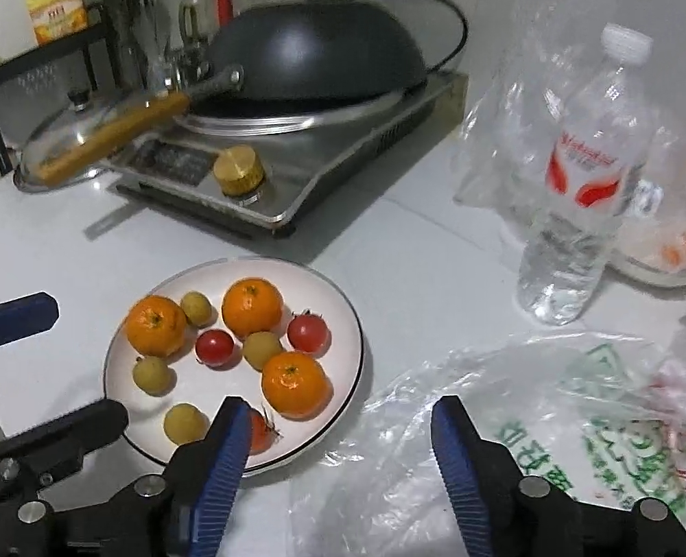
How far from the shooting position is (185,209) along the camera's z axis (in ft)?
1.452

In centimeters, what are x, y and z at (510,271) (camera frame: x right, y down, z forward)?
(15.0, -0.7, 35.9)

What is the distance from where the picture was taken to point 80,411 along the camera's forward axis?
114 mm

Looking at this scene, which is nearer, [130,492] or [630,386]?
[130,492]

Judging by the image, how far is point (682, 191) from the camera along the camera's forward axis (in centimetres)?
28.9

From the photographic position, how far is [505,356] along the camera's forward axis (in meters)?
0.226

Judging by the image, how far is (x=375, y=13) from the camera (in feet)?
1.469

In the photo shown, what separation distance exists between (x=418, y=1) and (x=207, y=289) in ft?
1.761

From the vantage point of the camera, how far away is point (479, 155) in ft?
1.290

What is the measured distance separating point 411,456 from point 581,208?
7.43 inches

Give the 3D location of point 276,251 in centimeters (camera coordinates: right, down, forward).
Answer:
(-6.1, -2.5, 38.7)

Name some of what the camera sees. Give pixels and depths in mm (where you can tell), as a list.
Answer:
- white table [416, 271]: 362 mm
- water bottle [581, 188]
- plate [348, 326]: 282 mm
- crumpled plastic bag [588, 415]: 235 mm

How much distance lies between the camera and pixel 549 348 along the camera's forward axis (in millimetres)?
241

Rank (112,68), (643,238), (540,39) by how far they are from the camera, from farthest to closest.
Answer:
(112,68) > (643,238) > (540,39)

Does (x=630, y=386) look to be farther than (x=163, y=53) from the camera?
No

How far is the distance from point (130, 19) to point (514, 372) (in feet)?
3.677

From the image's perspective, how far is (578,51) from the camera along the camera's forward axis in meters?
0.311

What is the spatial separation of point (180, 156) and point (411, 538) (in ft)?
1.251
